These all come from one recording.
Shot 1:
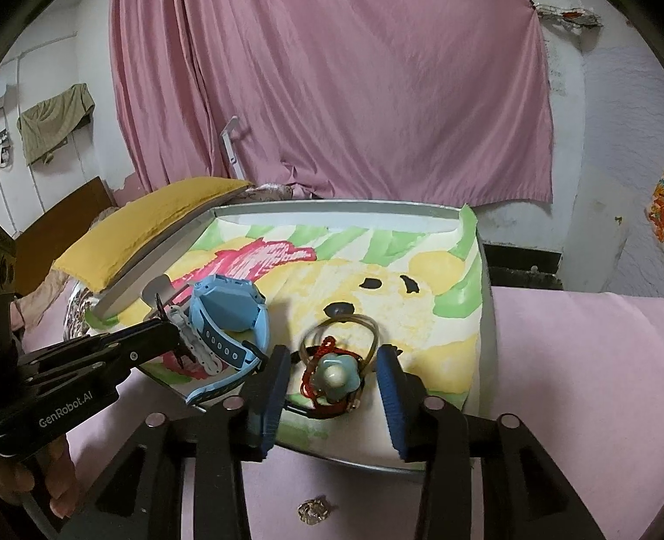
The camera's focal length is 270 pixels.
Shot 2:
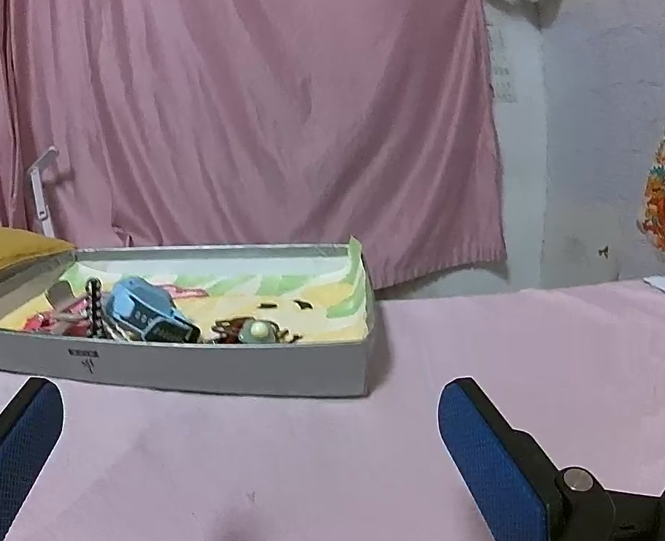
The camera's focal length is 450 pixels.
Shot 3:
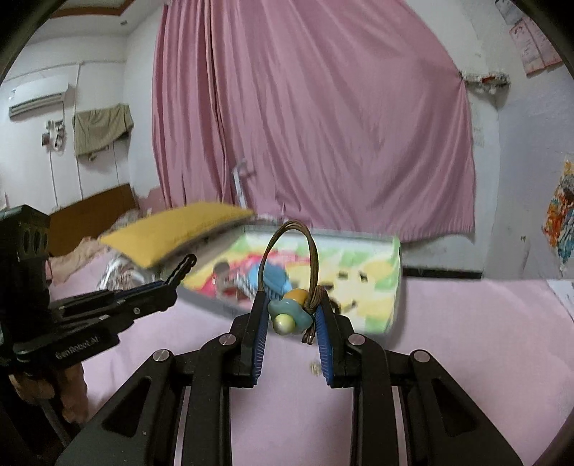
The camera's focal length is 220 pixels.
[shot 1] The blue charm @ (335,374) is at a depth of 5 inches.
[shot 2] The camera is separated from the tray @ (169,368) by 10 inches.
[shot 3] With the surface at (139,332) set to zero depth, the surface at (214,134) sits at 46 inches.
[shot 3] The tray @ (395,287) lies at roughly 10 inches from the camera.
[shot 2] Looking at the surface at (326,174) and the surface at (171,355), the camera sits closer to the surface at (171,355).
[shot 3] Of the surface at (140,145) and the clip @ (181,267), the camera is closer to the clip @ (181,267).
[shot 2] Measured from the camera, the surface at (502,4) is 49 inches away.
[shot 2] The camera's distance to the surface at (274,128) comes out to 52 inches.
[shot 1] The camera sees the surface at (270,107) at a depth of 42 inches.
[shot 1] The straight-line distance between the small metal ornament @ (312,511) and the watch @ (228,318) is 5 inches.
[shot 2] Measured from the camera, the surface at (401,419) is 10 inches away.
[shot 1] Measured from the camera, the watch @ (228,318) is 7 inches away.
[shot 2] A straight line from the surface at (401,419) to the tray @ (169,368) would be 5 inches long.
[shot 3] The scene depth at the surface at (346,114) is 42 inches.
